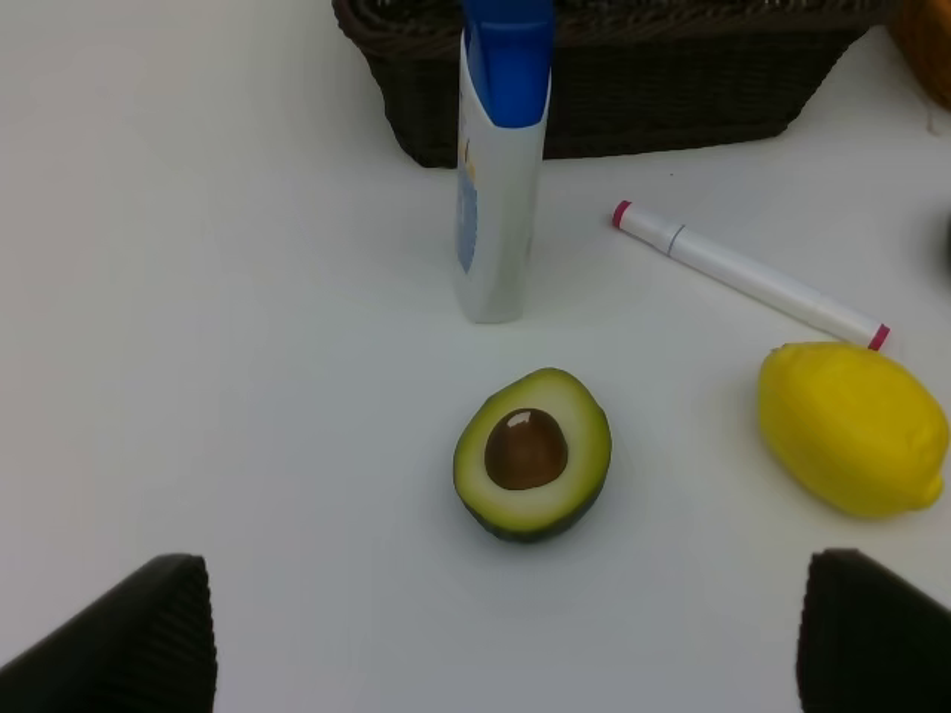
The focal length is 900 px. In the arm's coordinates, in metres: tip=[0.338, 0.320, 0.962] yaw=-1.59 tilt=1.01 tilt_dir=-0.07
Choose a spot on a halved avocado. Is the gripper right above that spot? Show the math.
Halved avocado: at (532, 455)
Spot straight below the gripper: below the picture
Offset right in the picture ≈ 0.036 m
Offset up in the picture ≈ 0.138 m
Picture right, in the arm's axes = (cos(yaw), sin(yaw)) = (cos(-1.59), sin(-1.59)) = (-0.019, -1.000)
Picture up, in the arm's axes = (-sin(yaw), cos(yaw)) = (1.000, -0.019)
Move = offset right × picture right + offset up × picture up = 0.036 × (-0.019, -1.000) + 0.138 × (1.000, -0.019) = (0.137, -0.039) m
New position = tip + move = (0.338, 0.320) + (0.137, -0.039) = (0.475, 0.281) m
Length of the move = √(0.137² + (-0.039)²) = 0.142 m
Lined up (within 0.02 m)? 0.142 ≥ 0.02, so no
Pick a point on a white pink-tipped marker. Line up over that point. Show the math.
White pink-tipped marker: at (746, 274)
Spot straight below the gripper: below the picture
Offset right in the picture ≈ 0.162 m
Offset up in the picture ≈ 0.269 m
Picture right, in the arm's axes = (cos(yaw), sin(yaw)) = (cos(-1.59), sin(-1.59)) = (-0.019, -1.000)
Picture up, in the arm's axes = (-sin(yaw), cos(yaw)) = (1.000, -0.019)
Move = offset right × picture right + offset up × picture up = 0.162 × (-0.019, -1.000) + 0.269 × (1.000, -0.019) = (0.266, -0.167) m
New position = tip + move = (0.338, 0.320) + (0.266, -0.167) = (0.604, 0.153) m
Length of the move = √(0.266² + (-0.167)²) = 0.314 m
Lined up already (within 0.02 m)? 0.314 ≥ 0.02, so no
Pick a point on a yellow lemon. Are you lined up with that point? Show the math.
Yellow lemon: at (852, 427)
Spot straight below the gripper: below the picture
Offset right in the picture ≈ 0.167 m
Offset up in the picture ≈ 0.145 m
Picture right, in the arm's axes = (cos(yaw), sin(yaw)) = (cos(-1.59), sin(-1.59)) = (-0.019, -1.000)
Picture up, in the arm's axes = (-sin(yaw), cos(yaw)) = (1.000, -0.019)
Move = offset right × picture right + offset up × picture up = 0.167 × (-0.019, -1.000) + 0.145 × (1.000, -0.019) = (0.142, -0.170) m
New position = tip + move = (0.338, 0.320) + (0.142, -0.170) = (0.480, 0.150) m
Length of the move = √(0.142² + (-0.170)²) = 0.222 m
Lined up (within 0.02 m)? 0.222 ≥ 0.02, so no
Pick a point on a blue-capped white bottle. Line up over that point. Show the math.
Blue-capped white bottle: at (500, 155)
Spot straight below the gripper: below the picture
Offset right in the picture ≈ 0.017 m
Offset up in the picture ≈ 0.237 m
Picture right, in the arm's axes = (cos(yaw), sin(yaw)) = (cos(-1.59), sin(-1.59)) = (-0.019, -1.000)
Picture up, in the arm's axes = (-sin(yaw), cos(yaw)) = (1.000, -0.019)
Move = offset right × picture right + offset up × picture up = 0.017 × (-0.019, -1.000) + 0.237 × (1.000, -0.019) = (0.237, -0.022) m
New position = tip + move = (0.338, 0.320) + (0.237, -0.022) = (0.575, 0.298) m
Length of the move = √(0.237² + (-0.022)²) = 0.238 m
Lined up already (within 0.02 m)? 0.238 ≥ 0.02, so no
